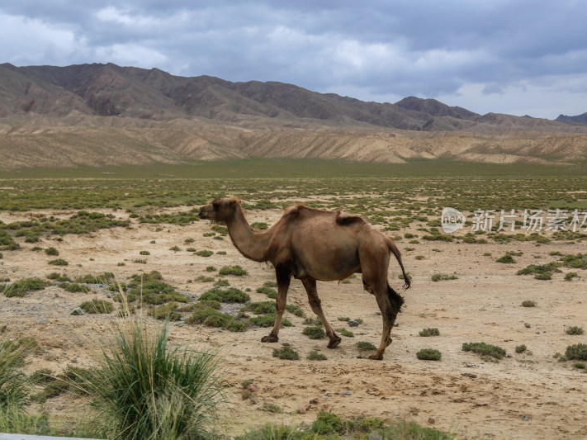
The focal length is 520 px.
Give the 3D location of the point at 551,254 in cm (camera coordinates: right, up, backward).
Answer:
(1059, -142, -2126)

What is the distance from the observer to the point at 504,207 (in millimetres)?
41143

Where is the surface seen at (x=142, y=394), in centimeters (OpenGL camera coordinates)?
(-154, -177, -529)

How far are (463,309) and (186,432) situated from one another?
9829 millimetres

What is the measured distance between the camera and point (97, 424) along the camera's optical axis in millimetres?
5392

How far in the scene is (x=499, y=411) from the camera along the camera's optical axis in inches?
272

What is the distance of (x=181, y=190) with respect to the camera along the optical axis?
58260mm

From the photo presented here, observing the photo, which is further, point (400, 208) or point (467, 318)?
point (400, 208)

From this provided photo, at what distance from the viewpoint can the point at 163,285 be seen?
14432mm

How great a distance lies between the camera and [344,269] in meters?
9.52

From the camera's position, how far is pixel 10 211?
103ft

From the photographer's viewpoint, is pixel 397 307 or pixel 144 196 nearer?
pixel 397 307

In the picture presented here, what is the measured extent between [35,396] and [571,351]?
8873mm

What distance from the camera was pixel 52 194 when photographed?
50.0m

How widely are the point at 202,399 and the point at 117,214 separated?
27.9 meters

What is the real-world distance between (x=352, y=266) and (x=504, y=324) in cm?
474

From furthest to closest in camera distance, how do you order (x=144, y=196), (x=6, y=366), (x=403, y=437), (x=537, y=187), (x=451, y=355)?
(x=537, y=187) → (x=144, y=196) → (x=451, y=355) → (x=6, y=366) → (x=403, y=437)

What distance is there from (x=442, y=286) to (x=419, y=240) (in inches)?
392

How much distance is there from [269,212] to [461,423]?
29779mm

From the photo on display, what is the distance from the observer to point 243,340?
10.3 meters

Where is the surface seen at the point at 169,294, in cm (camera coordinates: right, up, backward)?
(-319, -192, -1339)

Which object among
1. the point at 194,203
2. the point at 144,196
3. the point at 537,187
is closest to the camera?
the point at 194,203

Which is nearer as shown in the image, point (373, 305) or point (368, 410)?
point (368, 410)
